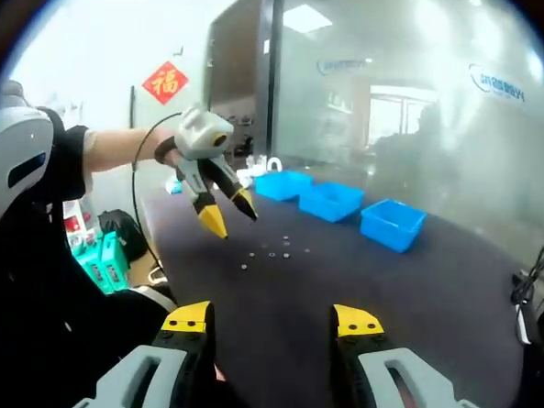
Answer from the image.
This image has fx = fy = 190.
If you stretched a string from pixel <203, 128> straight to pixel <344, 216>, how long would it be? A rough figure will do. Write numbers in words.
three hundred seventy-five millimetres
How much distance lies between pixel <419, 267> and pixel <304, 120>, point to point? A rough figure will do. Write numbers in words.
seven hundred ninety-nine millimetres
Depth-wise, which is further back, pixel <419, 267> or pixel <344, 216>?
pixel <344, 216>
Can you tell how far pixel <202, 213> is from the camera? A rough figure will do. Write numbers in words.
two hundred fifty millimetres
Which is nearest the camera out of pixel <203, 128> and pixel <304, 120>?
pixel <203, 128>
